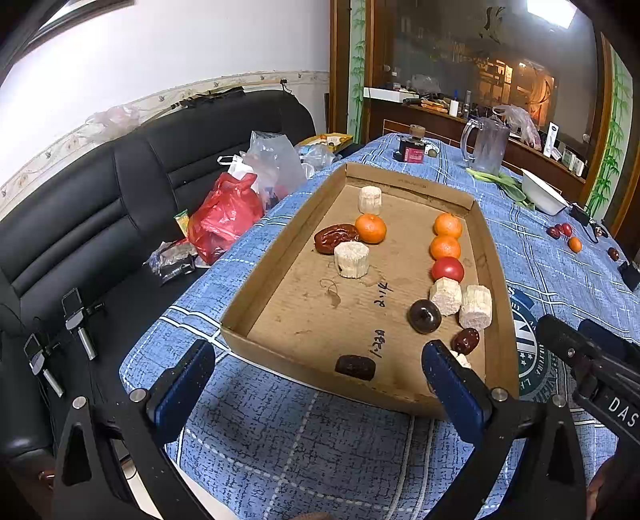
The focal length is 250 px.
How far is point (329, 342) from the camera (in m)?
0.176
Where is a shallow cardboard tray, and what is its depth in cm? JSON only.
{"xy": [280, 256], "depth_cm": 21.3}
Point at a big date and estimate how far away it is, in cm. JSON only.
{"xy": [335, 238], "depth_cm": 23.1}
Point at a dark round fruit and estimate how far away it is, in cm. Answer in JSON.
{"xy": [424, 316], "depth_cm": 17.4}
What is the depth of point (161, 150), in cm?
72.4
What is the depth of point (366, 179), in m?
0.341
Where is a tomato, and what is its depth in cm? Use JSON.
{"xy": [447, 269], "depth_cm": 20.1}
